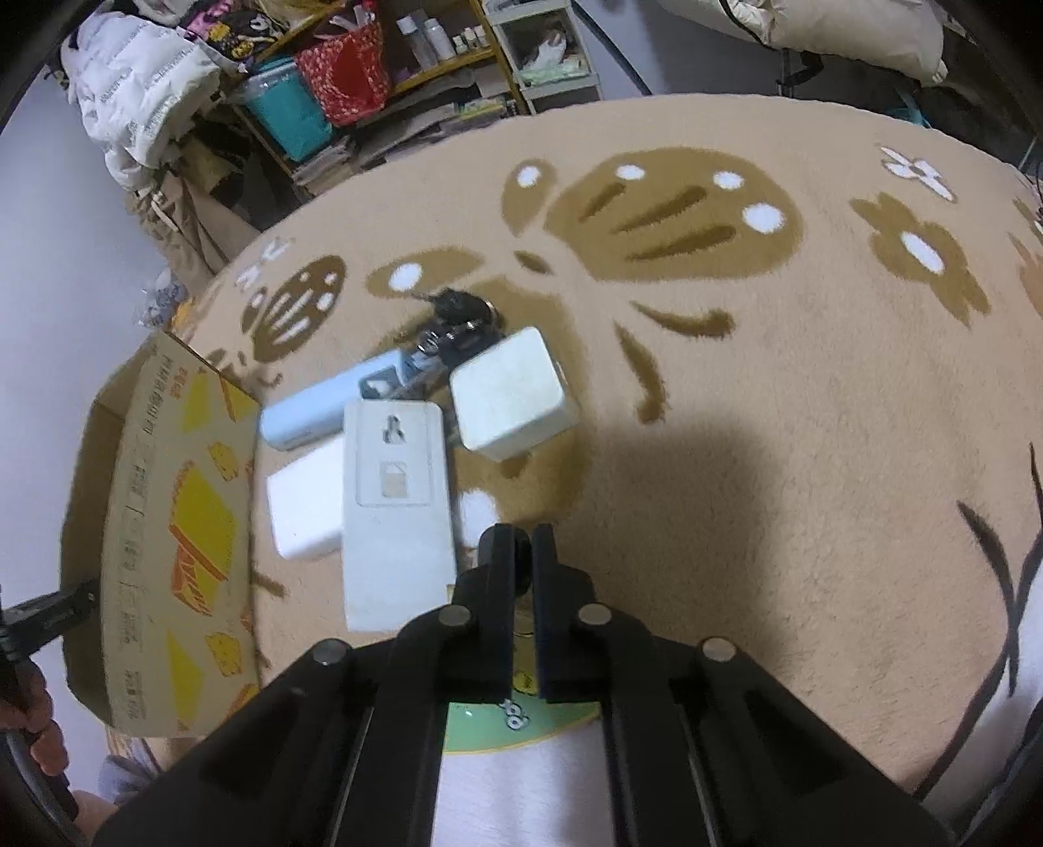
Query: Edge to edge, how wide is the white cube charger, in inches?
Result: Around 2.1 inches across.
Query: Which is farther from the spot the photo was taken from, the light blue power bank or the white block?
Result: I think the light blue power bank.
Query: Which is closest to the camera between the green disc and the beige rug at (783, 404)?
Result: The green disc is nearer.
